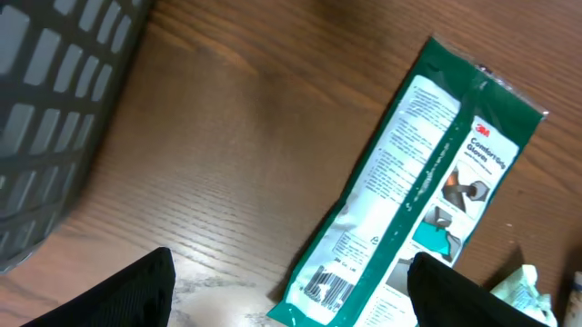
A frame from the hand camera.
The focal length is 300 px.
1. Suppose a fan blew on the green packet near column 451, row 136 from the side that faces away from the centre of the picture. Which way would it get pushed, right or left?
Left
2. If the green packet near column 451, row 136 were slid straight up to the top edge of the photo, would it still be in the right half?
Yes
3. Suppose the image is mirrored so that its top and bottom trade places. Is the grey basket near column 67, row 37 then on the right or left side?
Left
